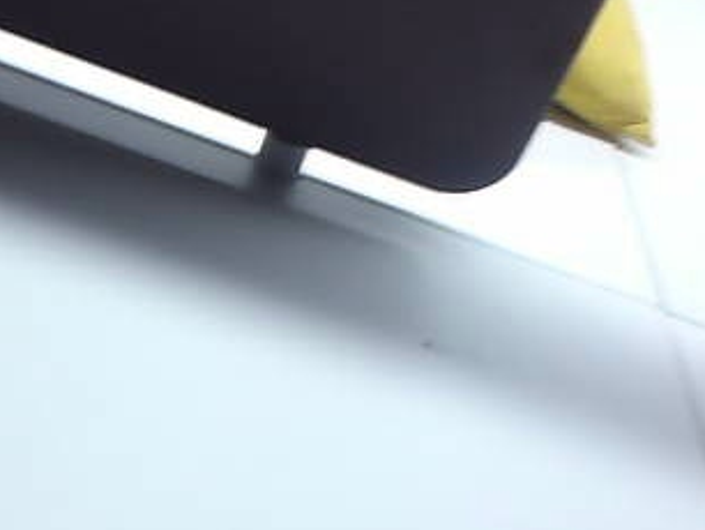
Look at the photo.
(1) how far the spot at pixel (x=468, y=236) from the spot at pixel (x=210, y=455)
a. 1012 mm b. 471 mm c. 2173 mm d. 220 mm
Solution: d
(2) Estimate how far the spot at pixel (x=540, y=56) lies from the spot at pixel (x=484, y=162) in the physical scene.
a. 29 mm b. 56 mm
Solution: b
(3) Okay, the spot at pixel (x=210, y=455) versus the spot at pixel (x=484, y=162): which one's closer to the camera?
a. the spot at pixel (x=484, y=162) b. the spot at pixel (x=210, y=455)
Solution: b
